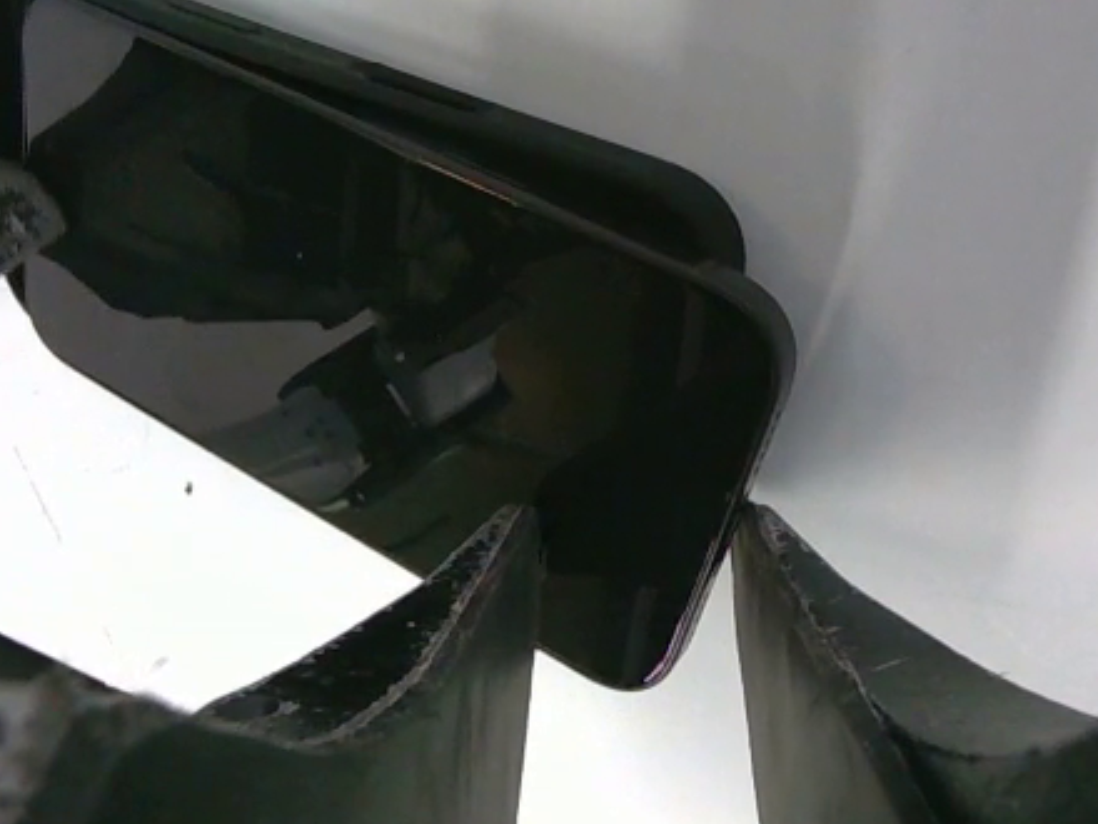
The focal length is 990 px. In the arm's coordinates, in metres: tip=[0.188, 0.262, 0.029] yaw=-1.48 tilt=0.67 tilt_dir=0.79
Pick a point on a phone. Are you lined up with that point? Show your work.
Phone: pixel (435, 313)
Spot straight below the gripper: (633, 520)
Error right in the picture ≈ -0.035 m
Error up in the picture ≈ 0.027 m
Picture right, in the arm's axes = (cos(yaw), sin(yaw)) = (cos(-1.48), sin(-1.48)) = (0.091, -0.996)
Picture up, in the arm's axes = (-sin(yaw), cos(yaw)) = (0.996, 0.091)
Move = error right × picture right + error up × picture up = -0.035 × (0.091, -0.996) + 0.027 × (0.996, 0.091) = (0.024, 0.037) m
New position = tip + move = (0.188, 0.262) + (0.024, 0.037) = (0.212, 0.299) m
Distance to move = √(0.024² + 0.037²) = 0.044 m
Lined up (within 0.02 m)? 0.044 ≥ 0.02, so no
